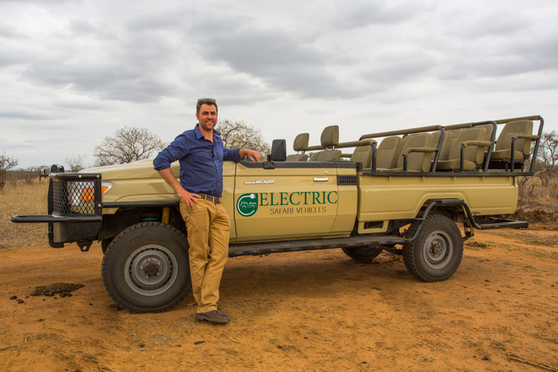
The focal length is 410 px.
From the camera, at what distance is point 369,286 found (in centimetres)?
591

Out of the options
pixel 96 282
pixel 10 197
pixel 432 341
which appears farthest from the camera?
pixel 10 197

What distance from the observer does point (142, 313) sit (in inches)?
180

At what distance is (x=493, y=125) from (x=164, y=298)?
5.46m

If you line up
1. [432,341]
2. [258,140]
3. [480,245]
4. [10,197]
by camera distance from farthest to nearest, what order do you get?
[258,140] → [10,197] → [480,245] → [432,341]

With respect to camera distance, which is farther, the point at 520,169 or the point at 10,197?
the point at 10,197

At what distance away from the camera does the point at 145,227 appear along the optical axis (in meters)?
4.56

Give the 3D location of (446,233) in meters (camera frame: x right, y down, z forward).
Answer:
(2.55, 0.72, 6.28)

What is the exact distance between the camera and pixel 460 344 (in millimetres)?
3963

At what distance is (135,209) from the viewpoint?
4910mm

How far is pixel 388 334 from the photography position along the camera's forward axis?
4.16 meters

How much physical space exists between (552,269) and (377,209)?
3.62 meters

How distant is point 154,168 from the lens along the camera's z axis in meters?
4.44

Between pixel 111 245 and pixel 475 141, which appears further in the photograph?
pixel 475 141

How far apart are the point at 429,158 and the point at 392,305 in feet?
7.68

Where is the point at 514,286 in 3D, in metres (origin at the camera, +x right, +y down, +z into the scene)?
(3.40, 1.45, 5.96)

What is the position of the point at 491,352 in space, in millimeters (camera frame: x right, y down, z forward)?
(1953, 1531, 3803)

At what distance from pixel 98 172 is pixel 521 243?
9.32 meters

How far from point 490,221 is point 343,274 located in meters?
2.67

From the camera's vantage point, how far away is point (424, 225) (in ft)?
20.1

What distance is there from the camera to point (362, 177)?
563 cm

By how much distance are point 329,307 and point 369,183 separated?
1808mm

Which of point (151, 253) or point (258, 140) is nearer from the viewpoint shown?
point (151, 253)
